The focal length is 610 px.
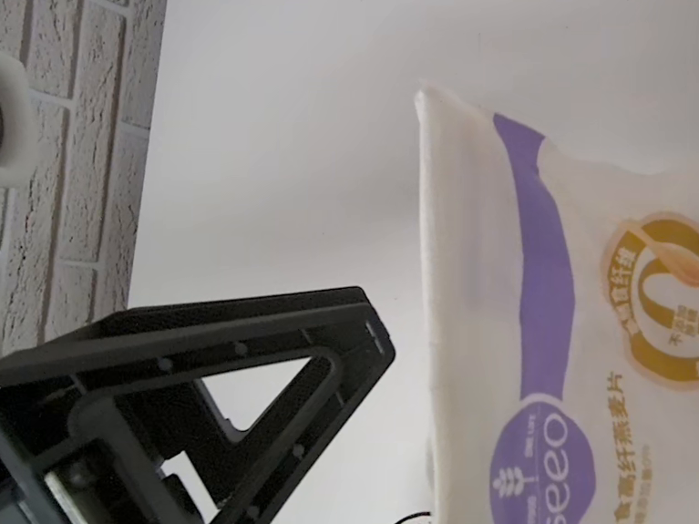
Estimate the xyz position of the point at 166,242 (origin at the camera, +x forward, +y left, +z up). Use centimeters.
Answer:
(70.3, 18.0, 1.5)

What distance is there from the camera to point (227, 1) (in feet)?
2.193

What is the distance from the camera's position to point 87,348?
0.155 m

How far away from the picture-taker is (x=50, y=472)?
5.69 inches

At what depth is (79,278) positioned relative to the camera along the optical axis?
0.774 metres

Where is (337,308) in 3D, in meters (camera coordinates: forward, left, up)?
(0.170, 0.002, -0.012)

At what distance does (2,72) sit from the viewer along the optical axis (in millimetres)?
193

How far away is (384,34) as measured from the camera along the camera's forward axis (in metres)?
0.470

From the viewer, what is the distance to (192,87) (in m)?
0.703

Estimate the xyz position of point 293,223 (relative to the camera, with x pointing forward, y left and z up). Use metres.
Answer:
(0.525, 0.039, 0.027)

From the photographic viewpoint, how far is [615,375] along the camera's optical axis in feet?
0.448

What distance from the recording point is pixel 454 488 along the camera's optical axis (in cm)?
10.8
